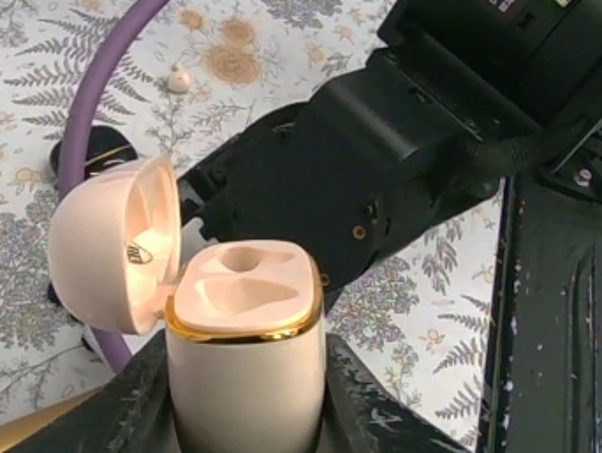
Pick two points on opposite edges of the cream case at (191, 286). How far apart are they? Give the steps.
True size ~ 4.8 cm
Opposite edges: (104, 172), (314, 447)
Apparent size = sqrt((314 - 104)**2 + (447 - 172)**2) = 346 px
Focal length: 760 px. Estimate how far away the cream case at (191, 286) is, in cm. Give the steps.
Depth = focal length * true size / apparent size = 760 * 4.8 / 346 = 10.5 cm
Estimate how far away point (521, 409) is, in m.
0.481
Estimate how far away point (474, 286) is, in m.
0.531
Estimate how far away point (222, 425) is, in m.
0.101
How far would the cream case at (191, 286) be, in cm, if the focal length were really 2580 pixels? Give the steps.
Depth = focal length * true size / apparent size = 2580 * 4.8 / 346 = 35.8 cm
